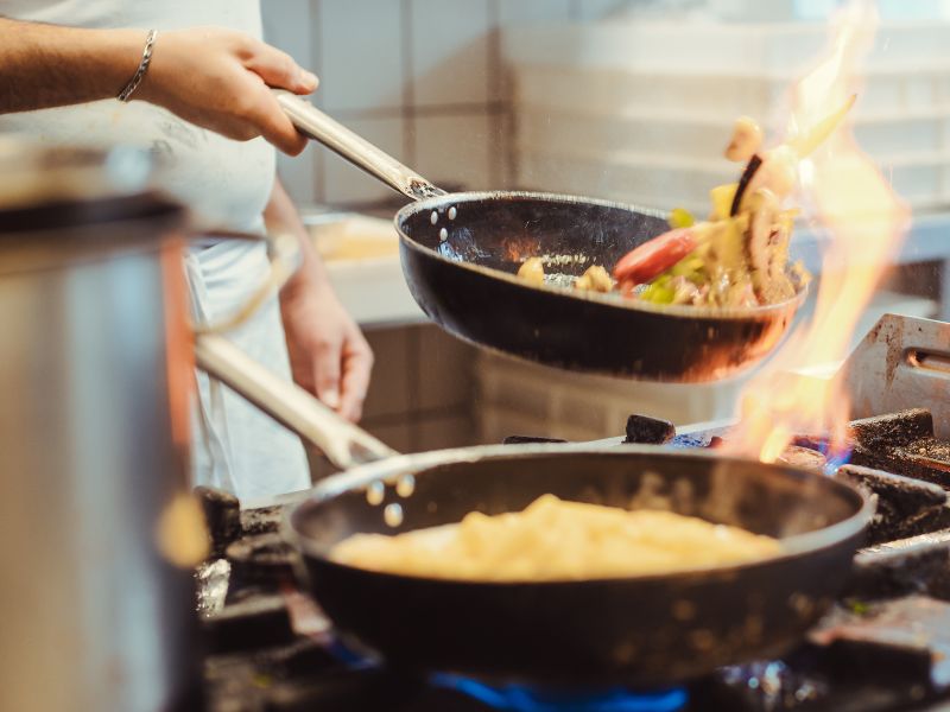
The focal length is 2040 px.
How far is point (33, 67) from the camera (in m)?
1.441
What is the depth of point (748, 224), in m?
1.285
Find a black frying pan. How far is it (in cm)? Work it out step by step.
Location: (562, 611)
Edge pixels: (291, 516), (833, 592)
Apparent span = √((833 − 291)² + (592 − 516)²) = 547 px
Physical span ≈ 24.8 cm
Depth = focal length × physical span / apparent span = 2040 × 24.8 / 547 = 92.5 cm
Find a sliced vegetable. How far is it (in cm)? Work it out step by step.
Location: (656, 255)
Edge pixels: (615, 277), (694, 235)
Apparent span = √((694 − 615)² + (277 − 235)²) = 89 px
Physical span ≈ 5.6 cm
Depth = focal length × physical span / apparent span = 2040 × 5.6 / 89 = 128.4 cm
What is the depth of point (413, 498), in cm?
107.6
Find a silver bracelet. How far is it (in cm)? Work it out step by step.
Location: (141, 67)
Edge pixels: (125, 100), (157, 30)
Apparent span = √((157 − 125)² + (100 − 30)²) = 77 px
Physical span ≈ 5.4 cm
Depth = focal length × physical span / apparent span = 2040 × 5.4 / 77 = 143.1 cm
